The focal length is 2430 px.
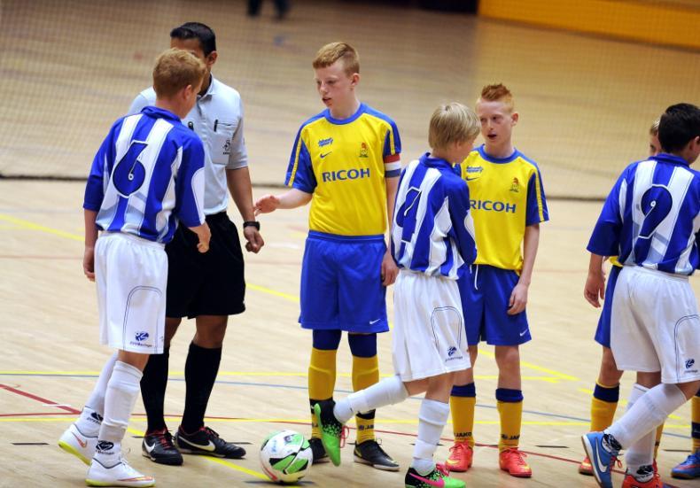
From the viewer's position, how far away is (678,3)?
69.8 meters

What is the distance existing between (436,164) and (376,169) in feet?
3.17

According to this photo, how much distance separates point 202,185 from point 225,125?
1.37 m

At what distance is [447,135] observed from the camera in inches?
429

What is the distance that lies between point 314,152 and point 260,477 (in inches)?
69.3

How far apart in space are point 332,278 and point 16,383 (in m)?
2.56

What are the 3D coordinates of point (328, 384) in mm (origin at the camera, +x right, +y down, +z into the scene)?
(-107, 693, 11969)

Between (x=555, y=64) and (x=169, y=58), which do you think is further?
(x=555, y=64)

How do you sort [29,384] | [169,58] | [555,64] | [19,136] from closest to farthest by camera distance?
[169,58] → [29,384] → [19,136] → [555,64]

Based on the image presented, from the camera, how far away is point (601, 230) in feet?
37.4

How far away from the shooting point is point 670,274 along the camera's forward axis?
11148 mm

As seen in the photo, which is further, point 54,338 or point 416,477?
point 54,338

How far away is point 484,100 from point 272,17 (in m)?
66.7

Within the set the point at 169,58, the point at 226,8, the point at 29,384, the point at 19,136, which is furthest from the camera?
the point at 226,8

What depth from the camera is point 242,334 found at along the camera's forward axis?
17.1 meters

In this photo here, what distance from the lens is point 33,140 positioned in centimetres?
3319

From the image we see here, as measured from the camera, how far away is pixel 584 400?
50.1 ft

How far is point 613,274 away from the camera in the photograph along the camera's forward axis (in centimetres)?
1196

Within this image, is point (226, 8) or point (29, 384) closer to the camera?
point (29, 384)

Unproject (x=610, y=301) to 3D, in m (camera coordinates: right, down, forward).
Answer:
(1.26, 0.28, 11.80)

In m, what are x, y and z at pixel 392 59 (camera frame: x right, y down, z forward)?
(1.14, -4.98, 65.75)

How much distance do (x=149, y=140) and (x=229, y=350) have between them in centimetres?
603

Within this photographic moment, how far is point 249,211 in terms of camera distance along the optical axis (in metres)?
12.1
